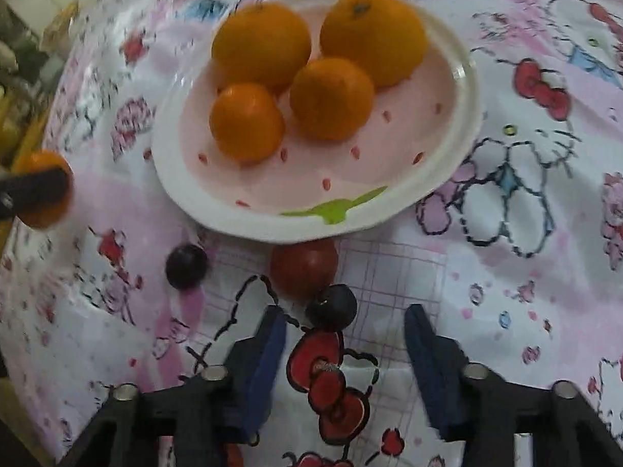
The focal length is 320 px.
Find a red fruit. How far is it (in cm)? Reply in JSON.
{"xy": [302, 268], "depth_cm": 13.7}
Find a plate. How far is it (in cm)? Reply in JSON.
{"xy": [313, 190], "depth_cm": 16.3}
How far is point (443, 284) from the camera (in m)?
0.136
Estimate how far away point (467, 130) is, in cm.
13.9
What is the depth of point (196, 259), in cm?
15.2
